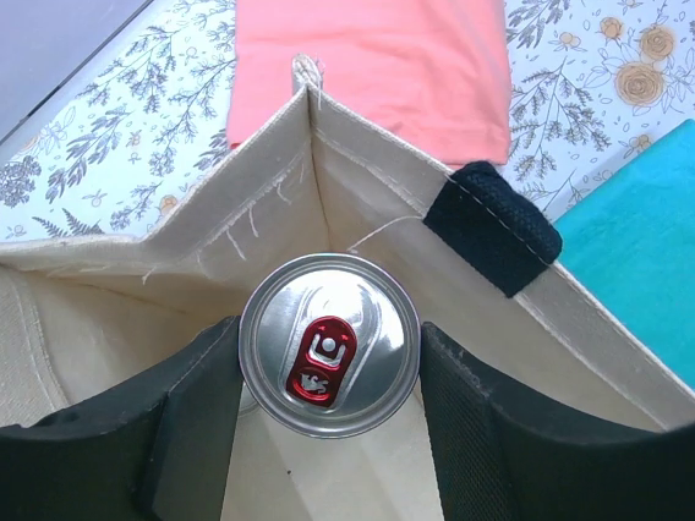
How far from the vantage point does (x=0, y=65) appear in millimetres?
392

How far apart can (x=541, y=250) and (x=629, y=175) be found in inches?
10.77

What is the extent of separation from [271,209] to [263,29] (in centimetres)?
29.7

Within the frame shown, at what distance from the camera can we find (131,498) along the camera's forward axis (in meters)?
0.07

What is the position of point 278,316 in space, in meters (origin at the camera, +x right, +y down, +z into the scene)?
(-0.019, 0.016, 0.134)

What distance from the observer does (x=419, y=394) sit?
14.54 inches

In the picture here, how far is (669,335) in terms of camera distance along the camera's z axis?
345mm

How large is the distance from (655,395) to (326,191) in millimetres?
138

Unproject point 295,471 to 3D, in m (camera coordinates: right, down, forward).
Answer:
(-0.040, 0.162, 0.363)

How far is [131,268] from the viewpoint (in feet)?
0.55

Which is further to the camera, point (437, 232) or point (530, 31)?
point (530, 31)

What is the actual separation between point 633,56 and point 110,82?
45.8cm

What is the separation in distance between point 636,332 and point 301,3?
374 millimetres

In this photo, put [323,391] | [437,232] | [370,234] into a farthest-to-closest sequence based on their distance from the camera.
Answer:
[370,234] → [437,232] → [323,391]

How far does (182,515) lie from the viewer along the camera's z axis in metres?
0.09

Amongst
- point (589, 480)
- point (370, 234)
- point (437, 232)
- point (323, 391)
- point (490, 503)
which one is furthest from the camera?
point (370, 234)

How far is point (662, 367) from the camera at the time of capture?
13.7cm

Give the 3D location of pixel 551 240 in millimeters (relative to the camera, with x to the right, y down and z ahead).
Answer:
(58, -6, 137)

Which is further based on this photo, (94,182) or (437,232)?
(94,182)

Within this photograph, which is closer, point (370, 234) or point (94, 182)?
point (370, 234)

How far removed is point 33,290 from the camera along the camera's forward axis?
163mm

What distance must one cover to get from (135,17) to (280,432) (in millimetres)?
401

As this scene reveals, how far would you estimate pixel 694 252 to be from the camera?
350mm
